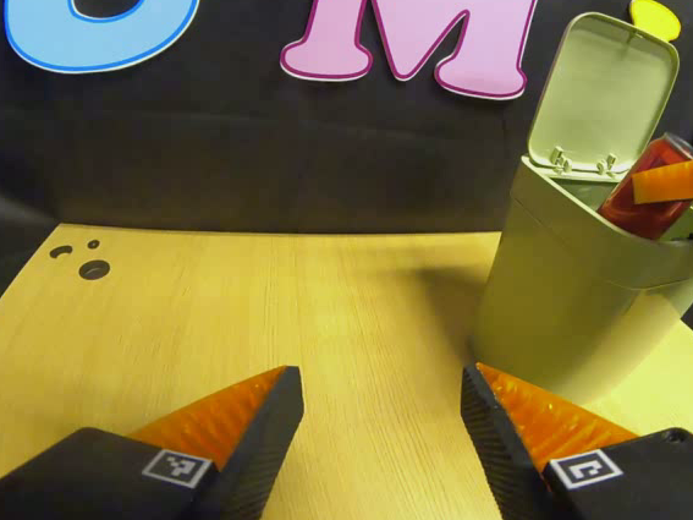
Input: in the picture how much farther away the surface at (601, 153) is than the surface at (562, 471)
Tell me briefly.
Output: Close to 30.4cm.
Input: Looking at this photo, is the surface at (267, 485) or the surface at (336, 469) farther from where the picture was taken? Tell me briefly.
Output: The surface at (336, 469) is deeper.
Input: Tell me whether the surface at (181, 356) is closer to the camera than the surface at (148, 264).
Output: yes
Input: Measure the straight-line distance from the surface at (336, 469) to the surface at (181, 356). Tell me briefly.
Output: That's roughly 23.7cm.
